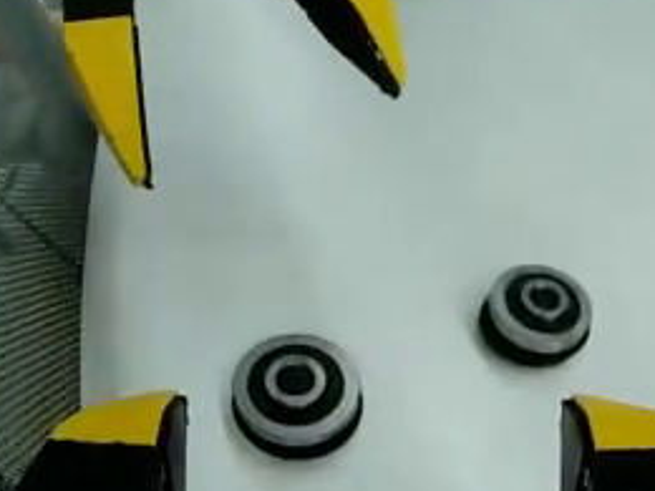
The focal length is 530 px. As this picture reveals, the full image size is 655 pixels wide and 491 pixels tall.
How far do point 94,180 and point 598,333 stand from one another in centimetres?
25.6

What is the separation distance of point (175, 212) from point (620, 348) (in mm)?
211

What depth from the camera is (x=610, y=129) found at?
318 millimetres

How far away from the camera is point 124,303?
0.21 metres

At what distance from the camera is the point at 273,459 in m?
0.17

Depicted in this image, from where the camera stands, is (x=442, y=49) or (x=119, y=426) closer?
(x=119, y=426)

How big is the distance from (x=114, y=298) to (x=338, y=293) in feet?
0.31

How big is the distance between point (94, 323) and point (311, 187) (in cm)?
12.6

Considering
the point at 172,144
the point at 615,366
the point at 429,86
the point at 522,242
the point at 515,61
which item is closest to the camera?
the point at 615,366

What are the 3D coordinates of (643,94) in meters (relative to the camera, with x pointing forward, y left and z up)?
(0.357, -0.252, 0.111)

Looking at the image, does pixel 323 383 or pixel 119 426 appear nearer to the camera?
pixel 119 426

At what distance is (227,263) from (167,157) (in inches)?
3.47

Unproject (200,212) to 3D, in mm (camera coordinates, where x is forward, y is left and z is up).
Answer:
(252, 61, 14)

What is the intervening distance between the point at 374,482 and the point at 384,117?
221 mm

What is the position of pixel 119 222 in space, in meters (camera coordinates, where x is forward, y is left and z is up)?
(0.245, 0.101, 0.008)

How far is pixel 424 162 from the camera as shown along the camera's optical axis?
286 millimetres

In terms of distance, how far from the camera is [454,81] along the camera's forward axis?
0.35m

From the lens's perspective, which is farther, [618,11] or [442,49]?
[618,11]

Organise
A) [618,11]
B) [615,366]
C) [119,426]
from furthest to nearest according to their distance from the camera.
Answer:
[618,11] → [615,366] → [119,426]

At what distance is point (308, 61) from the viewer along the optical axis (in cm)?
36.8

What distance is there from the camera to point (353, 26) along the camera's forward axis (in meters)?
0.16

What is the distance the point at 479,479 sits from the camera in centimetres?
16.3

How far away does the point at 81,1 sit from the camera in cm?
13.2
